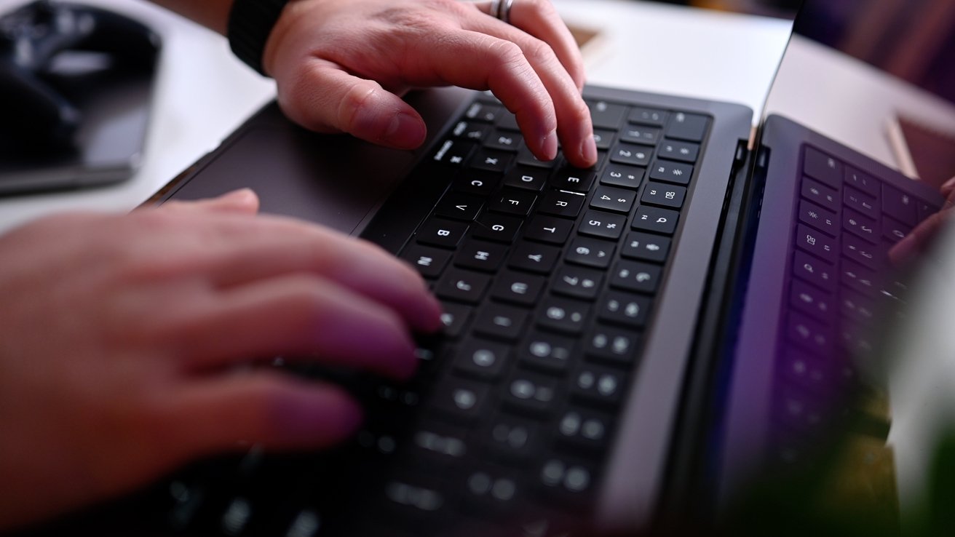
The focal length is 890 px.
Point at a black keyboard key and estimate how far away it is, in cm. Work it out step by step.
Position in the image: (415, 503)
Edges: (373, 507), (453, 497)
Size in pixels = √((453 - 373)² + (507 - 497)²) = 81 px
True size ≈ 1.7 cm
Depth = focal length × true size / size in pixels = 890 × 1.7 / 81 = 18.7 cm
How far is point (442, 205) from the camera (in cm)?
25.8
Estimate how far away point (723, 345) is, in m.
0.217
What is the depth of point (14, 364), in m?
0.193
